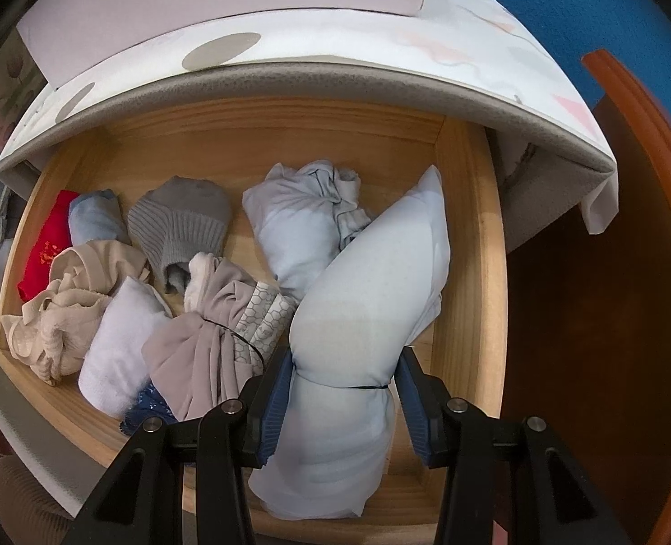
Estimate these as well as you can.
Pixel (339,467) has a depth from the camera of 9 centimetres.
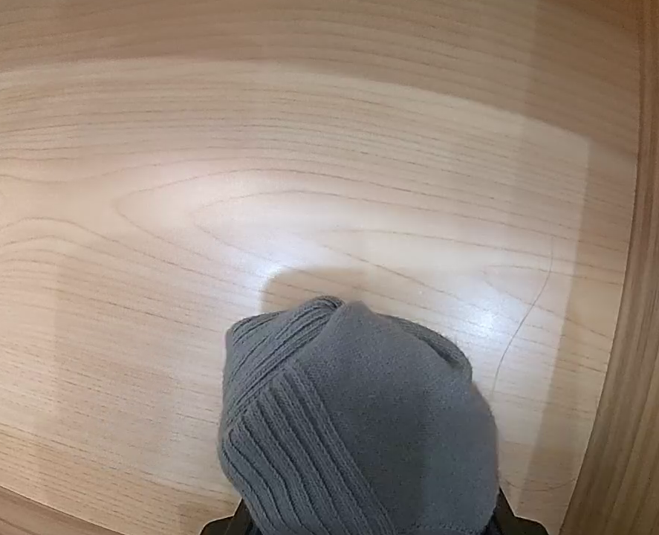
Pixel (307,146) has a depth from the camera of 13 centimetres.
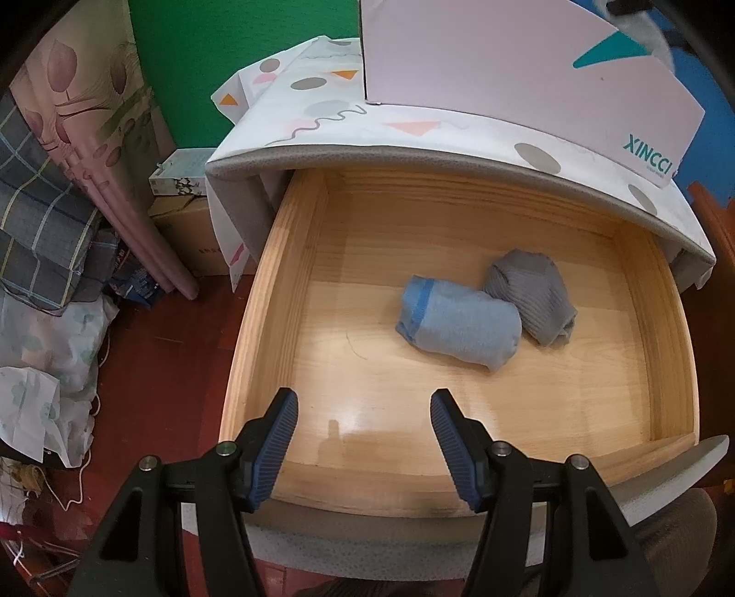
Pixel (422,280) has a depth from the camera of 21 centimetres.
